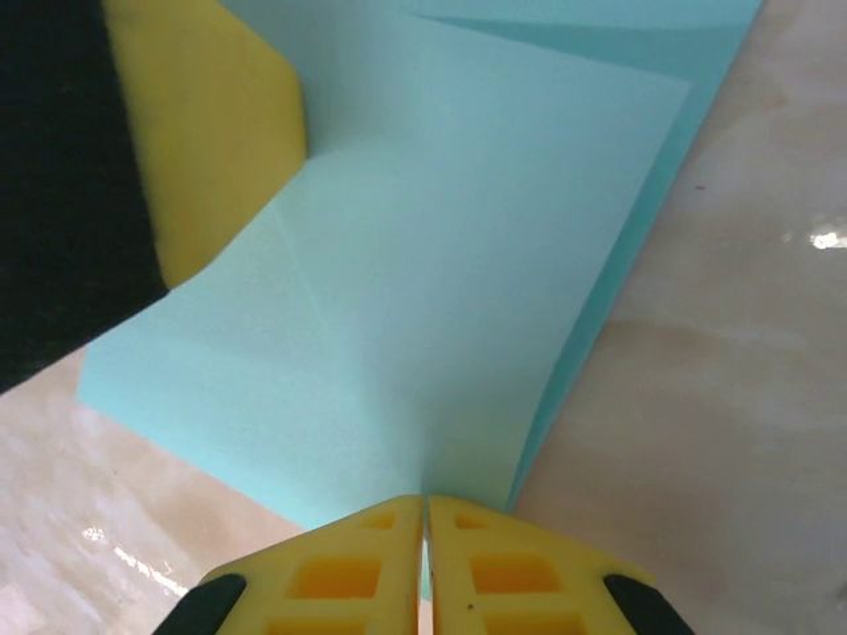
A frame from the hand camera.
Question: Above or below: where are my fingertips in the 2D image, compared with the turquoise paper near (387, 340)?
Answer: below

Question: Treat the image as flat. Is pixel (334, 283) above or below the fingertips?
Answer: above

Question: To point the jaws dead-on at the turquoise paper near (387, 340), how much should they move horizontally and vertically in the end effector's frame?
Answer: left by 0.7 centimeters, up by 3.0 centimeters

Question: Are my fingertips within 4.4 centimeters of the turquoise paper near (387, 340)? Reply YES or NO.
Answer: YES

